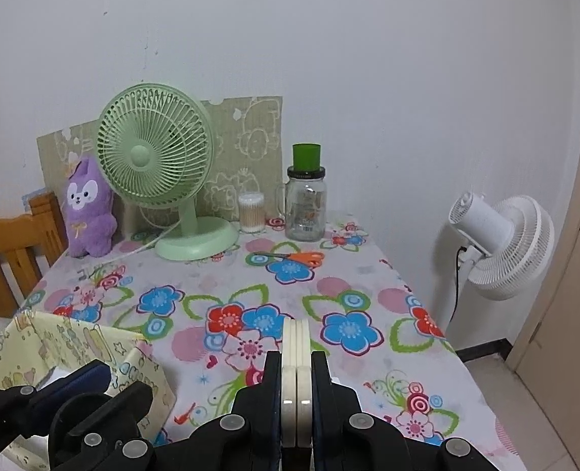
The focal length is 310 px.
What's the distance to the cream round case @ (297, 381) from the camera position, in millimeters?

88

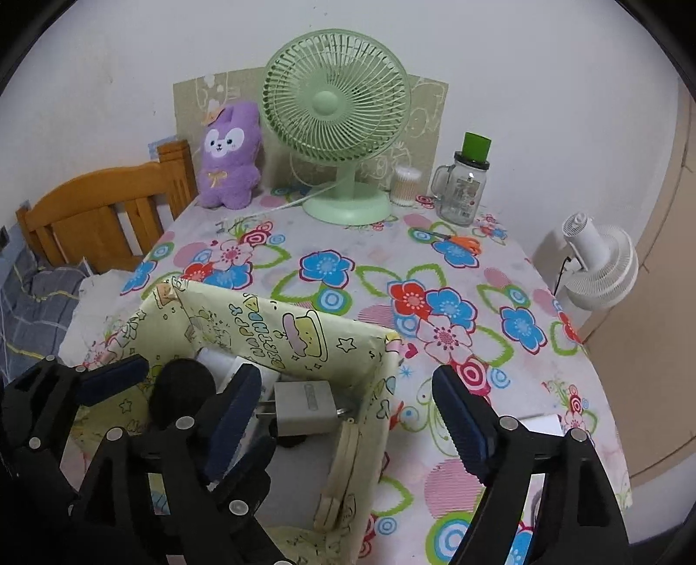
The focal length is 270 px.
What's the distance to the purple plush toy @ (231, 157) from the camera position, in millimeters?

416

